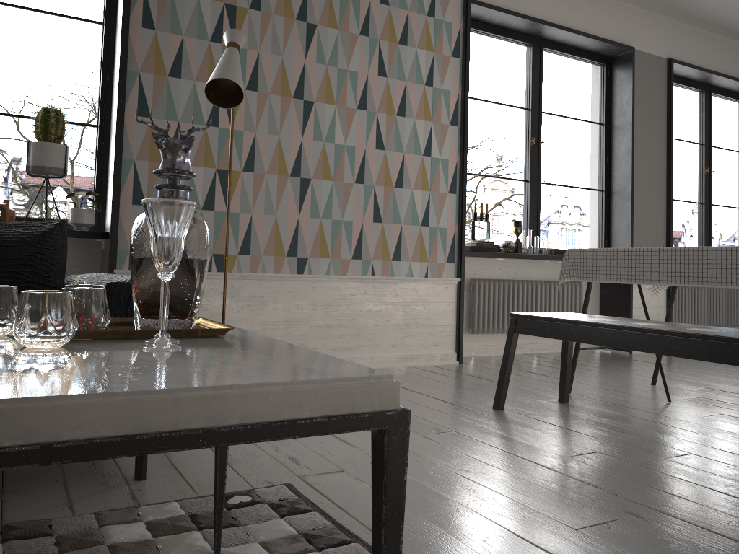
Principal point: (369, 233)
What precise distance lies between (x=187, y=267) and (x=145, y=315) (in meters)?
0.11

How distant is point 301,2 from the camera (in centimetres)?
399

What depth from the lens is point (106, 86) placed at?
3593mm

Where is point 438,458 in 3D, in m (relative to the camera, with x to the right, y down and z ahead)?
(0.24, 0.77, 2.19)

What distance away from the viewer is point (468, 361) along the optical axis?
15.2ft

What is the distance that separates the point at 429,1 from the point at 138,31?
6.62 ft

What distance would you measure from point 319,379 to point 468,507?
1191 millimetres

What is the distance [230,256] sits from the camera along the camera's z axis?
12.2 ft

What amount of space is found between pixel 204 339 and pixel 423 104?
3549mm

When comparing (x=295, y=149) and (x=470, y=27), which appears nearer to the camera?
(x=295, y=149)

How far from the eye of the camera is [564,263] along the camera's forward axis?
3.44m

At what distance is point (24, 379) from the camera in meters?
0.69

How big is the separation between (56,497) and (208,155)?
227 centimetres

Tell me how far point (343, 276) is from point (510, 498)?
234cm

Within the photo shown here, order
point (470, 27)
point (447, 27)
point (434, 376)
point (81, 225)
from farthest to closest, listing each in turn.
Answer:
1. point (470, 27)
2. point (447, 27)
3. point (434, 376)
4. point (81, 225)

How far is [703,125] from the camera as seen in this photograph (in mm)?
6328

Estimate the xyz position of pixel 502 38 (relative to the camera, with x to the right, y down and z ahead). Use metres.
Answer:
(1.06, -1.55, 5.09)

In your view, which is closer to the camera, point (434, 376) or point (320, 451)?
point (320, 451)

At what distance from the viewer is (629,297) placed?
211 inches

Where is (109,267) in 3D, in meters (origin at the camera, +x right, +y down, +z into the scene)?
(-1.37, 0.18, 3.35)

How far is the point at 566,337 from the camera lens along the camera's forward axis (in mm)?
2691

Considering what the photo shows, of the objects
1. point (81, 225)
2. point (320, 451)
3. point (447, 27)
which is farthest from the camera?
point (447, 27)
